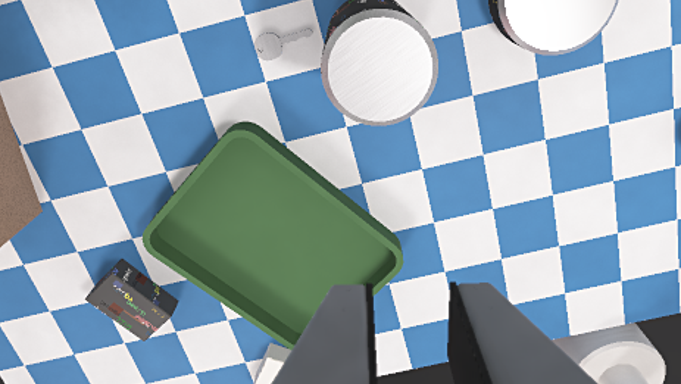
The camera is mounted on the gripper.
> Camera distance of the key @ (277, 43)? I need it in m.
0.401 metres
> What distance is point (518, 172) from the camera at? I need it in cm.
44.8 centimetres
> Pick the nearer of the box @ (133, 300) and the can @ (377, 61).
The can
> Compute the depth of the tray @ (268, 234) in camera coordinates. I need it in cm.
47.0 centimetres
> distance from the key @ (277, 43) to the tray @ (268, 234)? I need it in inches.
6.5 inches
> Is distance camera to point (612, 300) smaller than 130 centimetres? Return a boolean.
True
